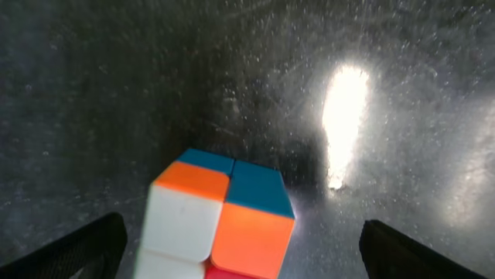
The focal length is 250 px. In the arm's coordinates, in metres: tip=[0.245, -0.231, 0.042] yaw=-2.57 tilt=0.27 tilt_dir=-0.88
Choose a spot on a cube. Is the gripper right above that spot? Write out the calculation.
Cube: pixel (220, 221)
Where the gripper would land: (246, 219)
Error right in the picture ≈ -0.008 m
Error up in the picture ≈ 0.009 m
Picture right, in the arm's axes = (cos(yaw), sin(yaw)) = (cos(-2.57), sin(-2.57)) = (-0.841, -0.541)
Picture up, in the arm's axes = (-sin(yaw), cos(yaw)) = (0.541, -0.841)
Move = error right · picture right + error up · picture up = -0.008 · (-0.841, -0.541) + 0.009 · (0.541, -0.841) = (0.012, -0.003) m
New position = tip + move = (0.245, -0.231) + (0.012, -0.003) = (0.257, -0.234) m
Distance to move = √(0.012² + (-0.003)²) = 0.012 m
Lined up (within 0.02 m)? 0.012 < 0.02, so yes
